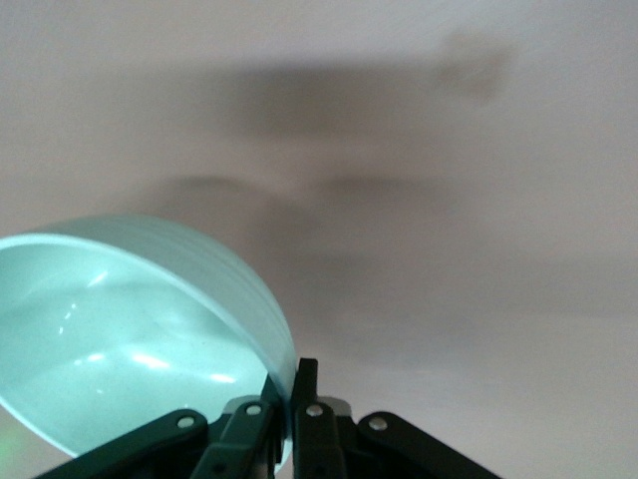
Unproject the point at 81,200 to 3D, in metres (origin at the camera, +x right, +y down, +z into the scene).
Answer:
(-0.146, -0.025, 0.232)

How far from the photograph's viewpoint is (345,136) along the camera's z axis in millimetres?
190

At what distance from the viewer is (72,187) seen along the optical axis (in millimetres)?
228

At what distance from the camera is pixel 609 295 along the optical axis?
21.1 centimetres

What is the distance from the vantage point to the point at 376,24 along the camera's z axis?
6.50 inches

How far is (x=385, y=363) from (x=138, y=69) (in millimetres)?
226

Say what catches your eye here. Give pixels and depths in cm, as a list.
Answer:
- bowl (139,339): 18.6 cm

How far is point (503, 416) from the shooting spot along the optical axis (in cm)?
26.9

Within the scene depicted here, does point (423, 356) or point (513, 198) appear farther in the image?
point (423, 356)

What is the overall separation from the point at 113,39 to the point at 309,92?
0.10m

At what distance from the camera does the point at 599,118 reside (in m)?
0.17

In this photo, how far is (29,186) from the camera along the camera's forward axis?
23.3 centimetres

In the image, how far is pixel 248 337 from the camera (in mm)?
117

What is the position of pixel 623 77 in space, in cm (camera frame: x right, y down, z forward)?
(12.7, -6.9, 16.1)

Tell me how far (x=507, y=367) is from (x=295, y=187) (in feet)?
0.58

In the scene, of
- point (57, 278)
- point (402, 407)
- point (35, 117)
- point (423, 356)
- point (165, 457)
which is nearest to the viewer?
point (165, 457)

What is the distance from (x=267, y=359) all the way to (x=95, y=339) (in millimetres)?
105

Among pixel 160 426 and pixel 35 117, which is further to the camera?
pixel 35 117
